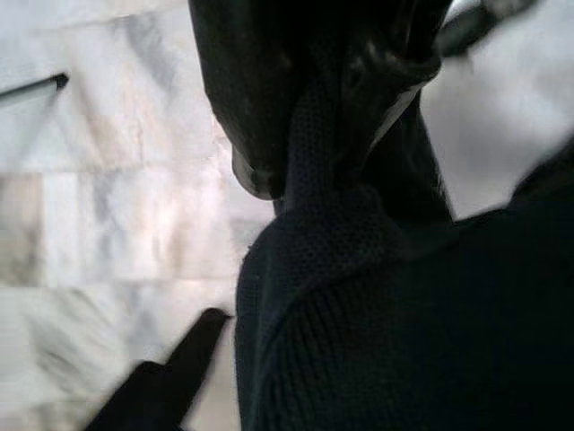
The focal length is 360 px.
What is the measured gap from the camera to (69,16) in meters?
0.804

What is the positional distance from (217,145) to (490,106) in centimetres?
52.0

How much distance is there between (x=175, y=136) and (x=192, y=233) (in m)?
0.217

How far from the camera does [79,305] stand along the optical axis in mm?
934

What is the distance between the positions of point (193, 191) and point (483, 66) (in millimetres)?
607

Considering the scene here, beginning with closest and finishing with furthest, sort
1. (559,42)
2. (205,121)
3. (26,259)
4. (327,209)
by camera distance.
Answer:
(327,209) → (559,42) → (205,121) → (26,259)

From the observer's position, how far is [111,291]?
2.954 ft

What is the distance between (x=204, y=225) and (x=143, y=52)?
0.394m

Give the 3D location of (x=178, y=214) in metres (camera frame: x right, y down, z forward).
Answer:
(-0.248, -0.017, 0.817)

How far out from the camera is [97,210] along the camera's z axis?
868 millimetres

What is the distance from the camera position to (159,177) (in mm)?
812

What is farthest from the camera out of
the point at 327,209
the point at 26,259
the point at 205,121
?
the point at 26,259

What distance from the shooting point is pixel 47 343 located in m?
0.988

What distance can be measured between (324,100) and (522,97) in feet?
2.270

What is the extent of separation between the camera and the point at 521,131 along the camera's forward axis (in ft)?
2.002

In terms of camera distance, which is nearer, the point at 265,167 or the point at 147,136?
the point at 265,167

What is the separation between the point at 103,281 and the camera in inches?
35.48

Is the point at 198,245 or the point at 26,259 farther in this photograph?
the point at 26,259

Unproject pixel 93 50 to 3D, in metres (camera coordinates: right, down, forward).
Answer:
(-0.437, -0.383, 0.800)

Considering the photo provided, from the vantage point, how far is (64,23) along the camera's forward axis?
81.0cm

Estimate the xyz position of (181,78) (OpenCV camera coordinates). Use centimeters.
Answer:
(-22.5, -30.2, 75.6)

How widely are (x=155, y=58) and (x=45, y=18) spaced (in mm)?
304
